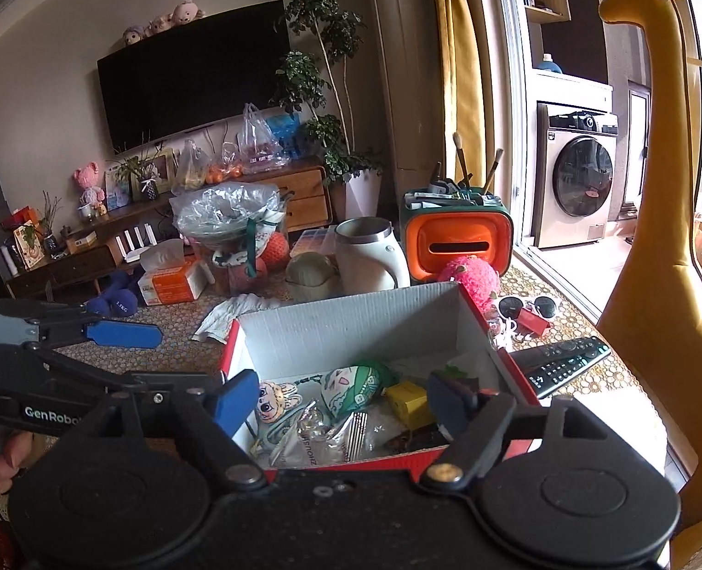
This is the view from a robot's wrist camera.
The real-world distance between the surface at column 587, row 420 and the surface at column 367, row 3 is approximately 2.03 meters.
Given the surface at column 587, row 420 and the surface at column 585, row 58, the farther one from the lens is the surface at column 585, row 58.
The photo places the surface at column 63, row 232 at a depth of 1.70 meters.
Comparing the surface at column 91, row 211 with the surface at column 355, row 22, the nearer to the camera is the surface at column 355, row 22.
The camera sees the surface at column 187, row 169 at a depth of 1.56 meters.
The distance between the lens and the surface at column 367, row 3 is 1.38 meters.
